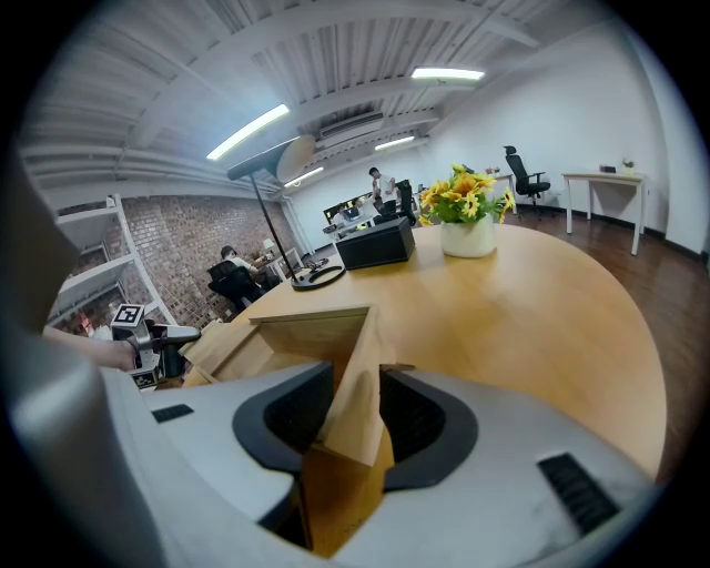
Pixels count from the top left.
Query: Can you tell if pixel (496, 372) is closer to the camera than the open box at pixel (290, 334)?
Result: yes
